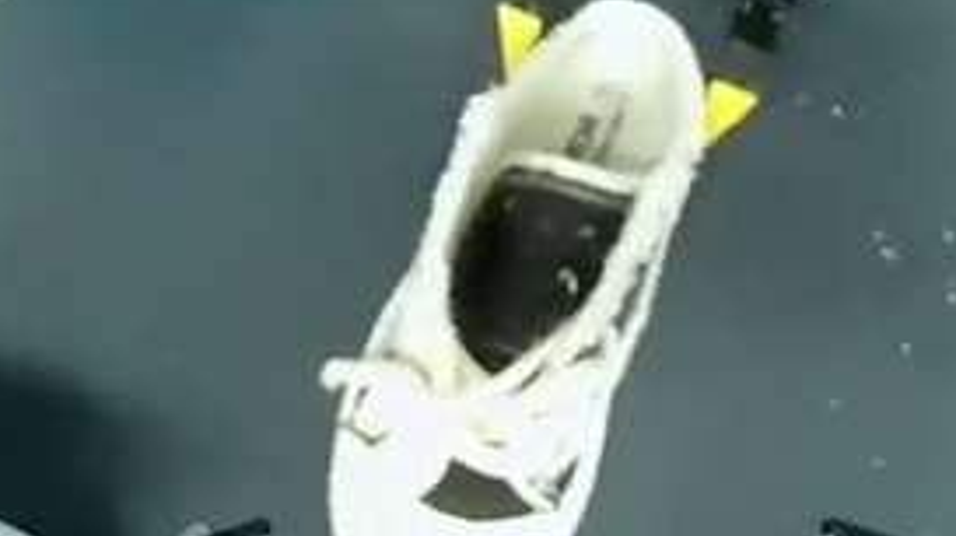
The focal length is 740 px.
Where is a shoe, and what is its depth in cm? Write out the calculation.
Location: (478, 390)
Edge pixels: (404, 273), (634, 349)
Size in pixels = √((634 − 404)² + (349 − 273)²) = 242 px
Real size ≈ 7.6 cm
Depth = focal length × real size / size in pixels = 740 × 7.6 / 242 = 23.2 cm
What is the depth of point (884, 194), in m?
0.327
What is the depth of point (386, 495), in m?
0.231
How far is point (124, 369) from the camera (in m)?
0.306
